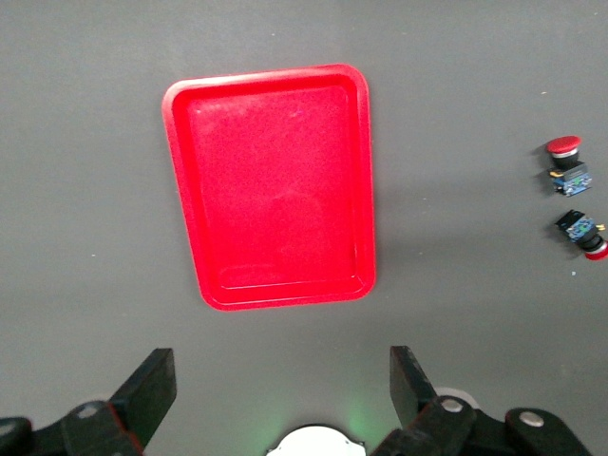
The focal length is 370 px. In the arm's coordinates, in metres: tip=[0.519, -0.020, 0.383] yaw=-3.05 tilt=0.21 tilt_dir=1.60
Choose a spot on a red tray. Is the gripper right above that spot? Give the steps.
Red tray: pixel (271, 149)
Going straight down, the gripper lands at: (302, 195)
Offset right in the image ~ -0.043 m
Offset up in the image ~ 0.067 m
Image right, in the arm's axes = (cos(yaw), sin(yaw)) = (cos(-3.05), sin(-3.05)) = (-0.996, -0.091)
Image up, in the arm's axes = (-sin(yaw), cos(yaw)) = (0.091, -0.996)
Move = offset right * image right + offset up * image up = -0.043 * (-0.996, -0.091) + 0.067 * (0.091, -0.996) = (0.049, -0.063) m
Target = tip + move = (0.519, -0.020) + (0.049, -0.063) = (0.568, -0.083) m
Length of the move = sqrt(0.049**2 + (-0.063)**2) = 0.080 m
Lined up (within 0.02 m)? 0.080 >= 0.02, so no
